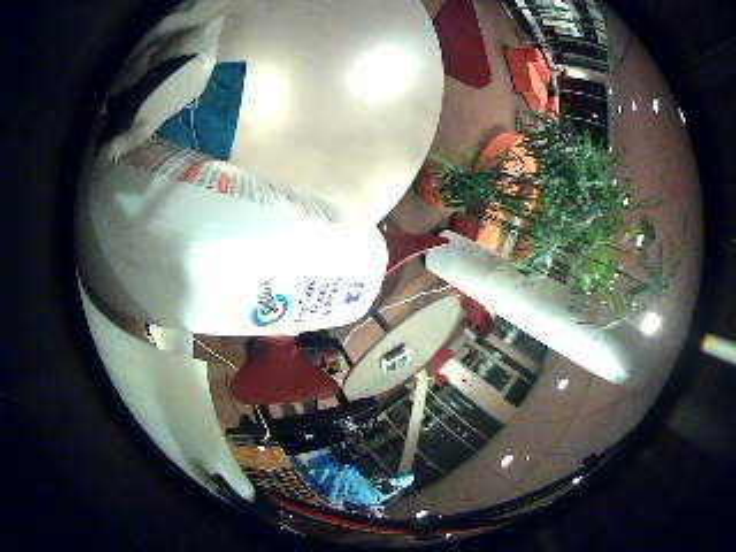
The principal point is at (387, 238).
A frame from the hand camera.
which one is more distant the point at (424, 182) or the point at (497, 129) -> the point at (497, 129)
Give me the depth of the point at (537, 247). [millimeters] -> about 681 mm
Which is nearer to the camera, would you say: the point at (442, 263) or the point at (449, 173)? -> the point at (449, 173)
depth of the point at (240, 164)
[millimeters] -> about 224 mm
